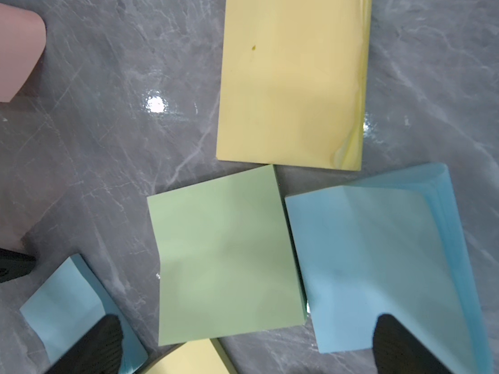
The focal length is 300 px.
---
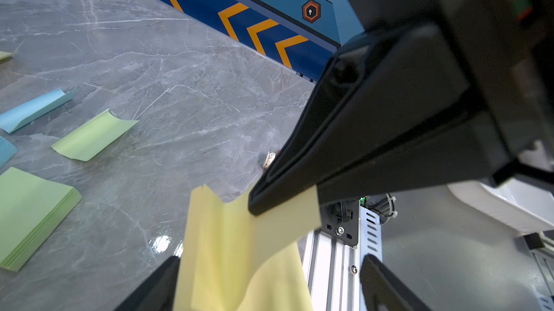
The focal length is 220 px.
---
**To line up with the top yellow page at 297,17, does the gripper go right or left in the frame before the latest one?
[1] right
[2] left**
1

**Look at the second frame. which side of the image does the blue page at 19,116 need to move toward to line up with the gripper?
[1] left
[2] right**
2

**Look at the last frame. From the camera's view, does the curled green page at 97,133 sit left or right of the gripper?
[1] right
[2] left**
2

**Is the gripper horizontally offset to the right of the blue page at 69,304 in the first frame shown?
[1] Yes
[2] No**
1

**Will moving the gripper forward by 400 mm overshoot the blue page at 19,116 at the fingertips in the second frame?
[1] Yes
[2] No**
1

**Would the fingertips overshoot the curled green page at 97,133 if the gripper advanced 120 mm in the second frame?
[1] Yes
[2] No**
2

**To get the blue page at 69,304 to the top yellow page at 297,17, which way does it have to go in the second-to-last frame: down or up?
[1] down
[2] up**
2

